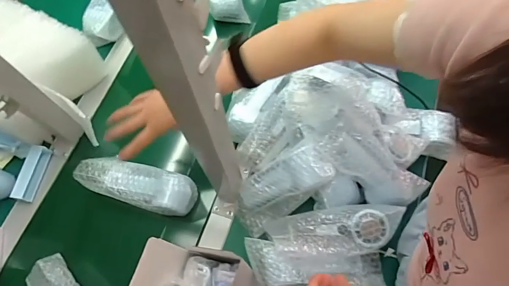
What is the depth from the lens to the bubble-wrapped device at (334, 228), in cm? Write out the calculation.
Opposite edges: (263, 225), (398, 225)
Real size across the view ≈ 20.8 cm
Size in the image = 398 − 263 = 135 px
Focal length ≈ 350 px
Depth = focal length × real size / size in the image = 350 × 20.8 / 135 = 53.9 cm
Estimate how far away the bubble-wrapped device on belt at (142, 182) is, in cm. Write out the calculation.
Opposite edges: (75, 167), (196, 201)
Real size across the view ≈ 21.8 cm
Size in the image = √((196 − 75)² + (201 − 167)²) = 126 px
Depth = focal length × real size / size in the image = 350 × 21.8 / 126 = 60.6 cm
